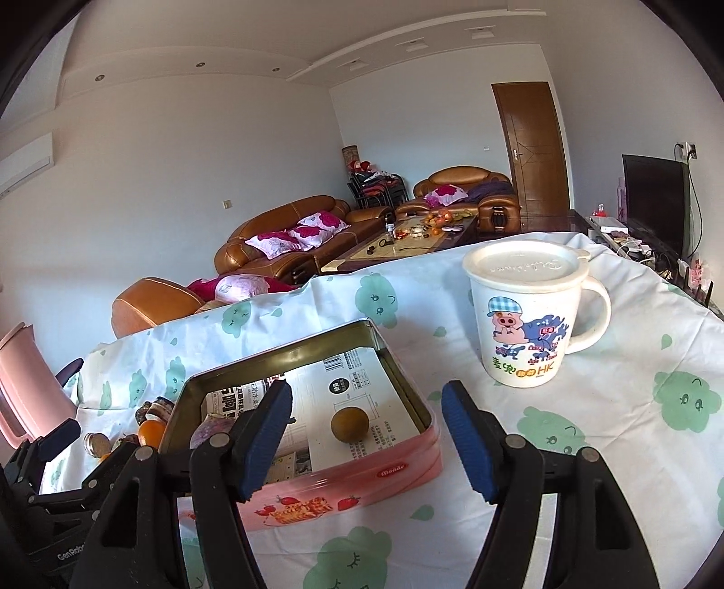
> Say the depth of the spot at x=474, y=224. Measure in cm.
211.4
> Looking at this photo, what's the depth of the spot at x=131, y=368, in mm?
317
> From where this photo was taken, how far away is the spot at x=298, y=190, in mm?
3377
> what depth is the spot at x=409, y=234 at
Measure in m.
1.948
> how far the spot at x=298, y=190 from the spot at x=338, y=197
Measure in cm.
82.5
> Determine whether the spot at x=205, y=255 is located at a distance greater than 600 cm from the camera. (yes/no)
no
